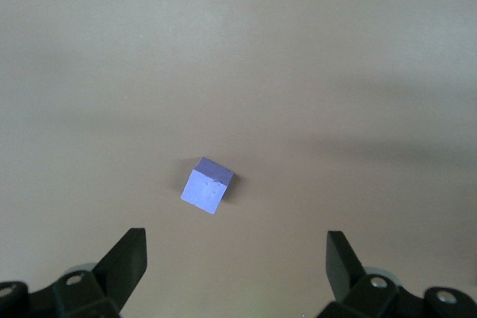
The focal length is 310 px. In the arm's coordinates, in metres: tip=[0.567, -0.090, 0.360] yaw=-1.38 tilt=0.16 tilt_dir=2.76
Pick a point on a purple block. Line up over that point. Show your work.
Purple block: pixel (210, 178)
Where the gripper would land: (268, 120)
Offset right in the picture ≈ -0.092 m
Offset up in the picture ≈ -0.085 m
Picture right, in the arm's axes = (cos(yaw), sin(yaw)) = (cos(-1.38), sin(-1.38)) = (0.190, -0.982)
Picture up, in the arm's axes = (-sin(yaw), cos(yaw)) = (0.982, 0.190)
Move = offset right · picture right + offset up · picture up = -0.092 · (0.190, -0.982) + (-0.085) · (0.982, 0.190) = (-0.101, 0.074) m
Target = tip + move = (0.567, -0.090) + (-0.101, 0.074) = (0.466, -0.016) m
Distance to move = √((-0.101)² + 0.074²) = 0.125 m
Already lined up (within 0.02 m)? 0.125 ≥ 0.02, so no
